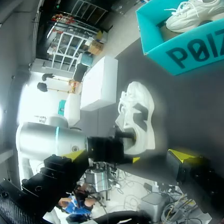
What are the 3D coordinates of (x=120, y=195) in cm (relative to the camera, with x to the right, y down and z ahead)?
(9.2, 153.6, 161.2)

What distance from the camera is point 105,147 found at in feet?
0.957

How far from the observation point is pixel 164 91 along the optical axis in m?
0.361

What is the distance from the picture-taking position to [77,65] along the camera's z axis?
1629mm

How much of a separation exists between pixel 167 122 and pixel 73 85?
499.7 centimetres

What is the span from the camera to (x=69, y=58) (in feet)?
13.762

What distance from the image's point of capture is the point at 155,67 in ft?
1.336

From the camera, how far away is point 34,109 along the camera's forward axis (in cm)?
370.5

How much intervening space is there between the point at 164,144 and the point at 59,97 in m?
4.772

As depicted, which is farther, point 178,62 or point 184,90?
point 184,90

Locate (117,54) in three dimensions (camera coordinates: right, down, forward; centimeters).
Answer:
(7.4, -127.9, 221.7)

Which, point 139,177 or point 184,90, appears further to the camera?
point 139,177

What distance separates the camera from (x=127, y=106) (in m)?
0.380

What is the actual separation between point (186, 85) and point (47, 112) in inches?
185.19

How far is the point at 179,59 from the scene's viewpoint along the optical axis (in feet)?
0.789

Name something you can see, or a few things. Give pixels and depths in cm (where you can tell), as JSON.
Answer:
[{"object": "sneaker", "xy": [137, 110], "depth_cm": 38.2}, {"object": "shoebox", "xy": [216, 45]}, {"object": "carton", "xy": [98, 84], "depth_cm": 61.9}]

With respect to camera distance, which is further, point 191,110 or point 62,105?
point 62,105

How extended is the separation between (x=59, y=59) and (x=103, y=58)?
15.697 feet
